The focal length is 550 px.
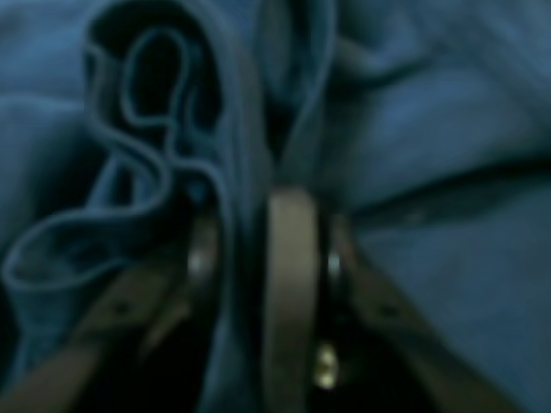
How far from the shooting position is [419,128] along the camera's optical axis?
139 millimetres

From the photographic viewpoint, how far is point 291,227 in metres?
0.101

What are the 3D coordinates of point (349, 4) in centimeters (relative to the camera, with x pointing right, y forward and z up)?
(1.9, 14.4, 5.0)

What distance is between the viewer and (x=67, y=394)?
0.217ft

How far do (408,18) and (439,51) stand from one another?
0.037ft

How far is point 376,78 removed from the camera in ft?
0.468

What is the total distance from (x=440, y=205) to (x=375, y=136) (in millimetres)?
25

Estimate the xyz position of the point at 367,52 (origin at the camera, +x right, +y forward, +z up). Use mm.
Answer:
(23, 143, 38)

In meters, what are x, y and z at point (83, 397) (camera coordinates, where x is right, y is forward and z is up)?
(-0.024, 0.066, -0.024)

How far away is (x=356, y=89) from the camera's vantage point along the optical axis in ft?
0.466

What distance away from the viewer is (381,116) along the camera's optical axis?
5.52 inches

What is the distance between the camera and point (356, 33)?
144mm

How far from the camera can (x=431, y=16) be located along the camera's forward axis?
0.475 ft

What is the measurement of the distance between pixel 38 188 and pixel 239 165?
5.1 cm

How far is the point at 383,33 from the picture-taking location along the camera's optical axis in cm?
14.5

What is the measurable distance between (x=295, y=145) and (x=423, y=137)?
0.034m
